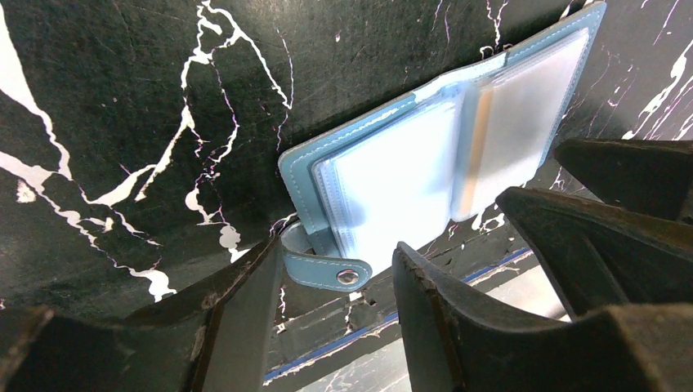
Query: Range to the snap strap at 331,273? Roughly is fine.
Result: 16 centimetres.
